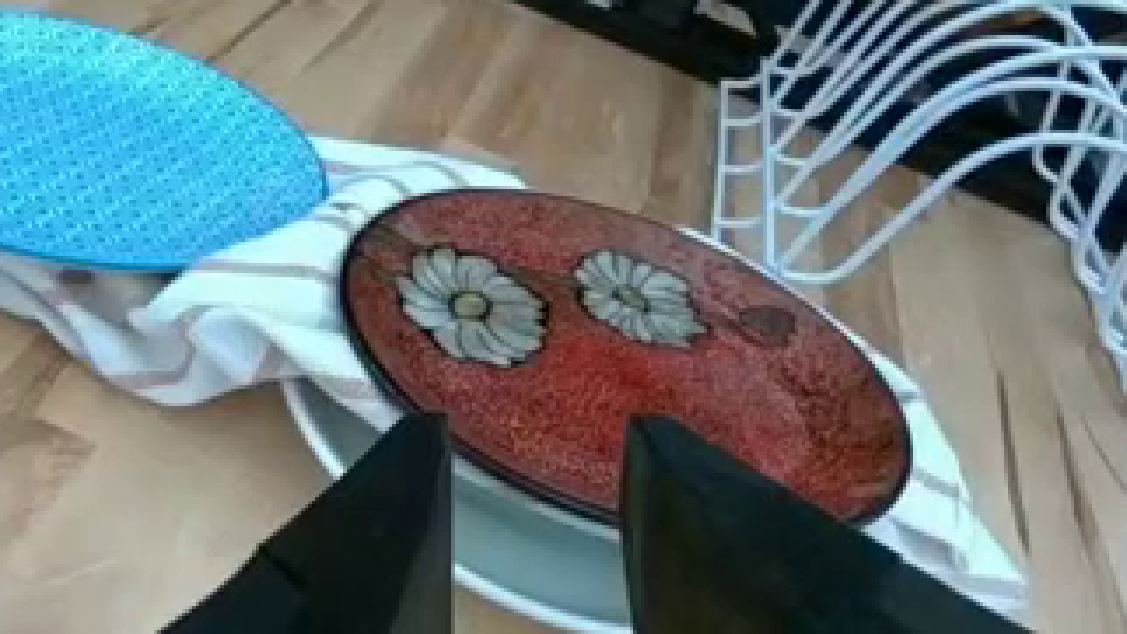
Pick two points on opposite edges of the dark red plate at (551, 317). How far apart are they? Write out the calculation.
True size ≈ 20.3 cm
Edge pixels: (347, 251), (901, 488)
Size in pixels = √((901 - 347)² + (488 - 251)²) = 603 px
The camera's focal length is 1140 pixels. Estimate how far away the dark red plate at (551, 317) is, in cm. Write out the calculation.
Distance = focal length × true size / size in pixels = 1140 × 20.3 / 603 = 38.4 cm
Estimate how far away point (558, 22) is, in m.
0.80
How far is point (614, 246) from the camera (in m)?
0.47
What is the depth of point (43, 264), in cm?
39.8
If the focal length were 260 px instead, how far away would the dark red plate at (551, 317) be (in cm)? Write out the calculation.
Distance = focal length × true size / size in pixels = 260 × 20.3 / 603 = 8.8 cm
